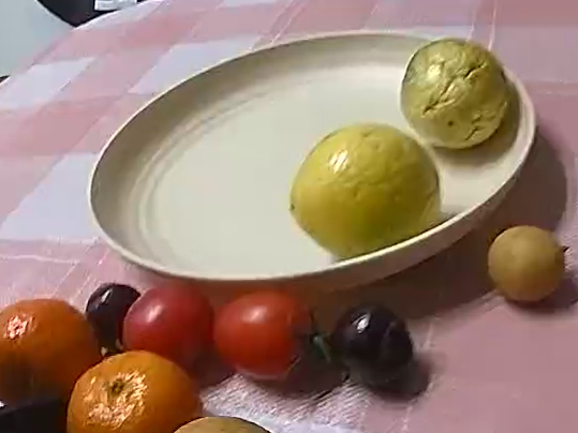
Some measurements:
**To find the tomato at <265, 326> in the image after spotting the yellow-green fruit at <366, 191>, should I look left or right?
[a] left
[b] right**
[a]

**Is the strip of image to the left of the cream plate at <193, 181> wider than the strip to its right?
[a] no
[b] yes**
[a]

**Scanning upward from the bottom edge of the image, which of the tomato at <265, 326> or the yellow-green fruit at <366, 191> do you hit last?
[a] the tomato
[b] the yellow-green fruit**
[b]

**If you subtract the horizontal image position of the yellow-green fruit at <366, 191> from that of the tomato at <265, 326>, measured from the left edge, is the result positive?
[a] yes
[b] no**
[b]

